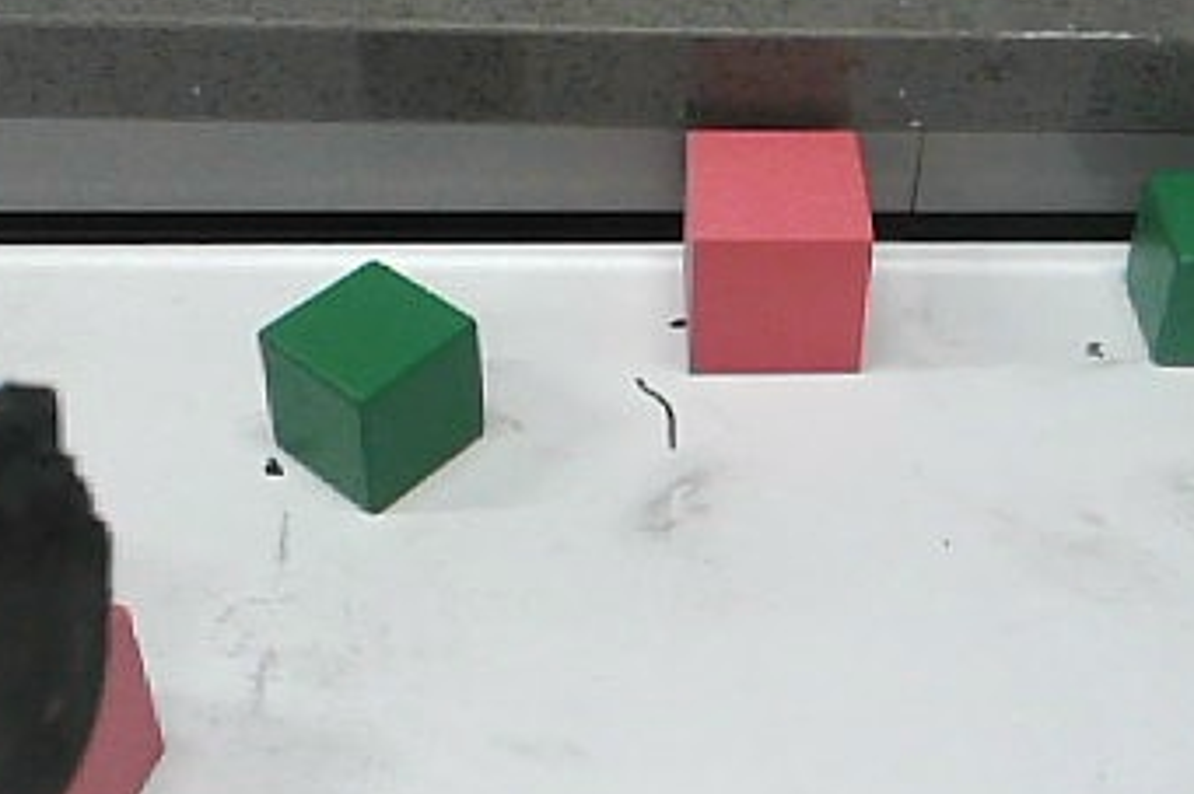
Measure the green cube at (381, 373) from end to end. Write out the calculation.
Real span ≈ 7.2 cm
Edges: (283, 449), (461, 313)
Span in pixels = √((461 − 283)² + (449 − 313)²) = 224 px
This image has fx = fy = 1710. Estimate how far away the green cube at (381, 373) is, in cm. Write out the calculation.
Depth = focal length × real span ÷ span in pixels = 1710 × 7.2 ÷ 224 = 55.0 cm
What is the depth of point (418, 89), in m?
0.595
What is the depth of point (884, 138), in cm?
61.5
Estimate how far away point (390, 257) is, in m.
0.624
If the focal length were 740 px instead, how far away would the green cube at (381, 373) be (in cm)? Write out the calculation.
Depth = focal length × real span ÷ span in pixels = 740 × 7.2 ÷ 224 = 23.8 cm
